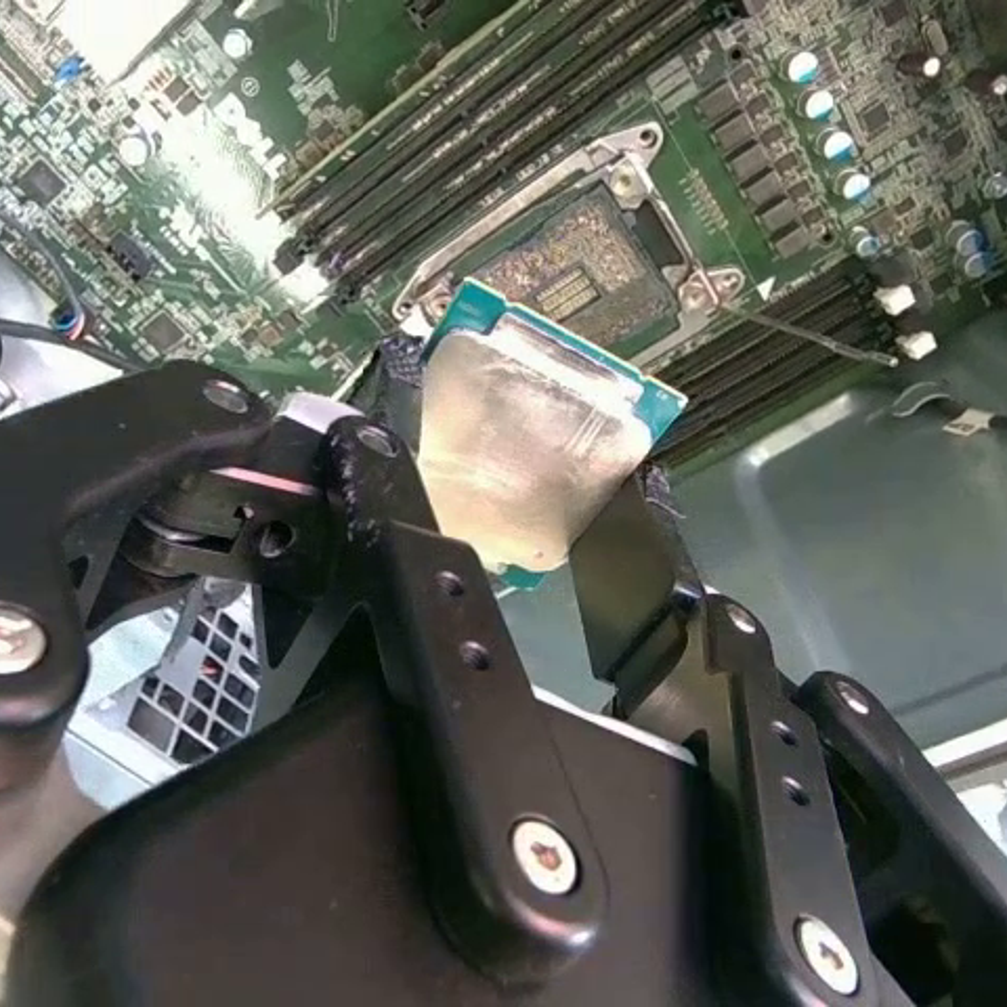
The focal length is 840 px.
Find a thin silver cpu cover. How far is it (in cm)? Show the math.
Position in the image: (540, 420)
Edges: (425, 385), (610, 496)
Apparent span = √((610 - 425)² + (496 - 385)²) = 216 px
Physical span ≈ 4.0 cm
Distance = focal length · physical span / apparent span = 840 · 4.0 / 216 = 15.6 cm
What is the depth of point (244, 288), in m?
0.28
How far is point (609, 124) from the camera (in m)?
0.25
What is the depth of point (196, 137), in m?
0.25
